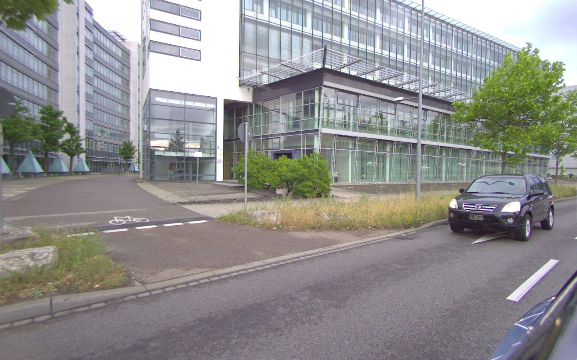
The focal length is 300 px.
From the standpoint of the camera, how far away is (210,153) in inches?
1102

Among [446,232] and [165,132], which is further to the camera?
[165,132]

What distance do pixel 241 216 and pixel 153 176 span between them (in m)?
19.3

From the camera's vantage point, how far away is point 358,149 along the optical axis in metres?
25.9

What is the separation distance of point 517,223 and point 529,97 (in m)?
13.7

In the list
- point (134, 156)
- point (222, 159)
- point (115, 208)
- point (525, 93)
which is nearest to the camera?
point (115, 208)

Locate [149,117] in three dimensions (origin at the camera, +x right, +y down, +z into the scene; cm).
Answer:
(-1129, -477, 2499)

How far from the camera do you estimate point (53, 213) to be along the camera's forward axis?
908cm

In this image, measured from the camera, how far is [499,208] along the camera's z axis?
24.2ft

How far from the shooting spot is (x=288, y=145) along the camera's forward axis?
28.8 metres

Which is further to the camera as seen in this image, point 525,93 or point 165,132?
point 165,132

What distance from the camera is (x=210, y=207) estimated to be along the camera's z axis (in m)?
11.5

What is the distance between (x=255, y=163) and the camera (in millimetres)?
19452

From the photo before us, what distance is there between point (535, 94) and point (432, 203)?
31.6 ft

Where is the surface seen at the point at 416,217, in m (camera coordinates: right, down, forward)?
(4.27, 1.29, 9.65)

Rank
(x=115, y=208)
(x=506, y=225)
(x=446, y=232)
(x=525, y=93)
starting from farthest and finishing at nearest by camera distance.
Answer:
(x=525, y=93) → (x=115, y=208) → (x=446, y=232) → (x=506, y=225)

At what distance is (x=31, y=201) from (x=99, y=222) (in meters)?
6.22

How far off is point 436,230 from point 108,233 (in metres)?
8.72

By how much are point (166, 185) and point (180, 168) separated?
6968 millimetres

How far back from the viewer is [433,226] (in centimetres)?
941

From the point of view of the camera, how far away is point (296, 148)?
25.4 m

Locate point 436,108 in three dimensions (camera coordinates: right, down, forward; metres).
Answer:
(16.09, -6.93, 31.58)
